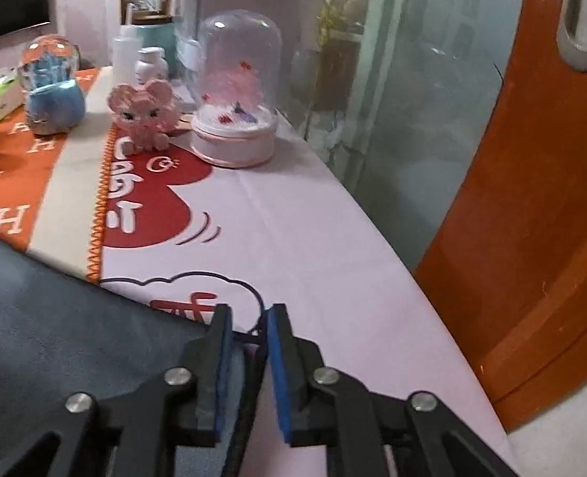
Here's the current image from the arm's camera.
Q1. Which has the larger distance to the camera, the point at (329, 83) or the point at (465, 51)?
A1. The point at (329, 83).

Q2. What depth does the camera see the white-red cloth located at (300, 236) at (metres)?
A2. 0.295 m.

Q3. Can you estimate how far the white-red cloth located at (300, 236) is from the point at (18, 92) (metres)?
A3. 0.624 m.

Q4. So is the point at (421, 144) further from the camera than 0.6 m, would you say? Yes or no?
A4. No.

